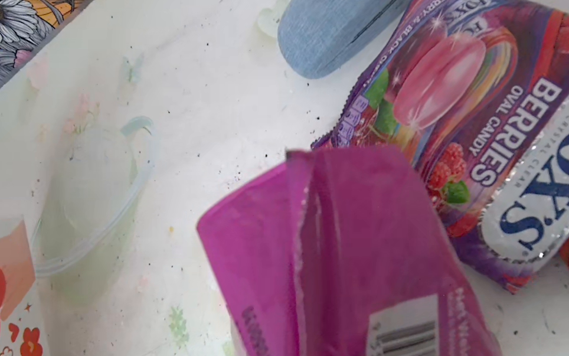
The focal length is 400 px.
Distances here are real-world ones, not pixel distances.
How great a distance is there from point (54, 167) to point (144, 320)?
0.26 meters

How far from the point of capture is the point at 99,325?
1.347ft

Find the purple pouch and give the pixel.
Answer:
(360,319)

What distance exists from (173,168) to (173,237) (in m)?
0.06

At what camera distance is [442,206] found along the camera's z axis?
0.21 metres

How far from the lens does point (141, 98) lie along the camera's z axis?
1.456 feet

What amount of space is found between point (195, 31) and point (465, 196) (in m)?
0.31

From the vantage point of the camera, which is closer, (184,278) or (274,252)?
(274,252)

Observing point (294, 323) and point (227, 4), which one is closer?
point (294, 323)

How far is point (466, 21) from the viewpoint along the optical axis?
0.21 m

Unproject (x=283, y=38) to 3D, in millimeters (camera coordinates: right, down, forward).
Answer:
(0, -92, 303)

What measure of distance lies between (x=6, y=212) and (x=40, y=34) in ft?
0.84

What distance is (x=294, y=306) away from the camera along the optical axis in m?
0.08

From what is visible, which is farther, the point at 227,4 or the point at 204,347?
the point at 227,4

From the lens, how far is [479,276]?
215 millimetres

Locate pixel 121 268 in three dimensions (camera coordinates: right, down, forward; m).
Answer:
(-0.166, 0.090, 0.407)

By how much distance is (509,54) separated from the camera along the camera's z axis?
7.81 inches

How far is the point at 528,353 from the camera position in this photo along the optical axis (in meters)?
0.19
